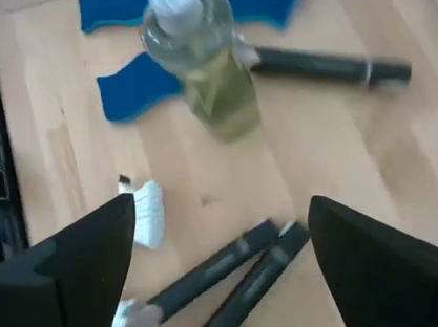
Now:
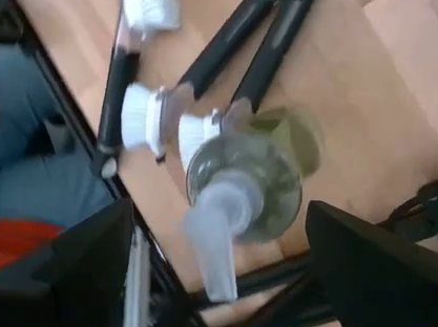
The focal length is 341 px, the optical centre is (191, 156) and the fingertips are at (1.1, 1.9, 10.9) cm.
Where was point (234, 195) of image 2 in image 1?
out of view
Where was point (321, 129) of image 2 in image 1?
out of view
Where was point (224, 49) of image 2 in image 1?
[199, 288]
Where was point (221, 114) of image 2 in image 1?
out of view
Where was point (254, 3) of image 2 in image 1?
[232, 254]
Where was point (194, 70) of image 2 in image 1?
[167, 296]
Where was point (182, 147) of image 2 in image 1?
out of view
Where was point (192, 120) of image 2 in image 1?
out of view
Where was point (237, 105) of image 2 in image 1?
out of view
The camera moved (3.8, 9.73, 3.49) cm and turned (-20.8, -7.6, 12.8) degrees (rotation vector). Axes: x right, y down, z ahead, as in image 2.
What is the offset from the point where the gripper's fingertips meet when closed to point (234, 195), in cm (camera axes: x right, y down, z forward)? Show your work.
Match in image 1: out of view, so can't triangulate
Depth ≈ 14.2 cm
Right of the camera = (x - centre x) * depth / focal length = (234 - 191) * 14.2 / 341 = 1.8 cm
Down from the camera = (y - centre y) * depth / focal length = (195 - 156) * 14.2 / 341 = 1.6 cm
Offset = (right, down, depth) - fingertips = (1.8, 1.6, 14.2) - (1.1, 1.9, 10.9) = (0.7, -0.3, 3.3) cm
Is that point where the fingertips would close? no
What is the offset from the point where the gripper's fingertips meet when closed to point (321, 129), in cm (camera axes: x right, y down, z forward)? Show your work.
Match in image 1: out of view, so can't triangulate
Depth ≈ 33.9 cm
Right of the camera = (x - centre x) * depth / focal length = (321 - 191) * 33.9 / 341 = 12.9 cm
Down from the camera = (y - centre y) * depth / focal length = (129 - 156) * 33.9 / 341 = -2.7 cm
Offset = (right, down, depth) - fingertips = (12.9, -2.7, 33.9) - (1.1, 1.9, 10.9) = (11.8, -4.6, 23.0) cm
Is that point where the fingertips would close? no
